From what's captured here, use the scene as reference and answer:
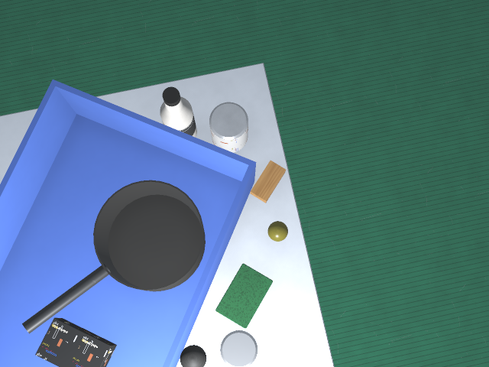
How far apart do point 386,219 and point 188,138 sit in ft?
3.669

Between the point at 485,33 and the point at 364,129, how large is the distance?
535 millimetres

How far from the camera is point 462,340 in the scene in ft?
6.966

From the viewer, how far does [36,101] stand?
2.273 metres

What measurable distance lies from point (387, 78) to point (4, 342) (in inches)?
58.55

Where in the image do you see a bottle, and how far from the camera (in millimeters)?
[177, 112], 1246 millimeters

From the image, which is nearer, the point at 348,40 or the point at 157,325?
the point at 157,325

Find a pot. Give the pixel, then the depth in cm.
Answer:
(140,243), 136.9 cm

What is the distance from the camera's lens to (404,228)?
2192 millimetres

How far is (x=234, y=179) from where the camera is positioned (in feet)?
4.592

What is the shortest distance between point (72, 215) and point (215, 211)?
285mm

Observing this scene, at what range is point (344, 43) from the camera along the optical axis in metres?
2.317

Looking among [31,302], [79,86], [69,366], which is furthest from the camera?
[79,86]

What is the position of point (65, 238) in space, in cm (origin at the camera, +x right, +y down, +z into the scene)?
(-35.3, 10.8, 137.4)

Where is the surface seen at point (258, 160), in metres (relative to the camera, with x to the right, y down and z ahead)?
(0.029, -0.046, 1.410)

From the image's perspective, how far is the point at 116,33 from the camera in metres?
2.322

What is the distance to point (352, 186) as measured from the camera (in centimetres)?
221.9

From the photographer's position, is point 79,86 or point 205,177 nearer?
point 205,177

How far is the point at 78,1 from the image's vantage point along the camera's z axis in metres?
2.344
